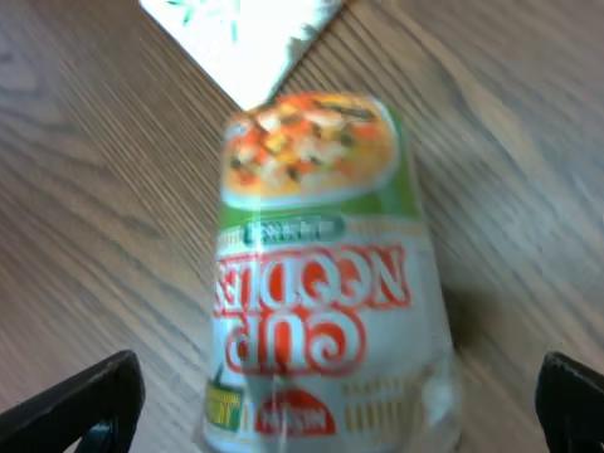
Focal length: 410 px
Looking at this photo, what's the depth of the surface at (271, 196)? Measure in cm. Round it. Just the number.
12
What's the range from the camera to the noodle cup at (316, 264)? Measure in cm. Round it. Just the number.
11
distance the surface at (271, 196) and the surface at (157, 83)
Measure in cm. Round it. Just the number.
14
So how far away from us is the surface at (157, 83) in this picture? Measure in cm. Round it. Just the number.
22
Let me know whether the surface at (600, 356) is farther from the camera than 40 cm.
No.
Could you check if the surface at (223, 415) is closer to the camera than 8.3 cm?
No.
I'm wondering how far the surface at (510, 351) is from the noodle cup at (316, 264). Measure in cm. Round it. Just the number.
11
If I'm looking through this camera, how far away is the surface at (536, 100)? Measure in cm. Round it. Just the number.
16
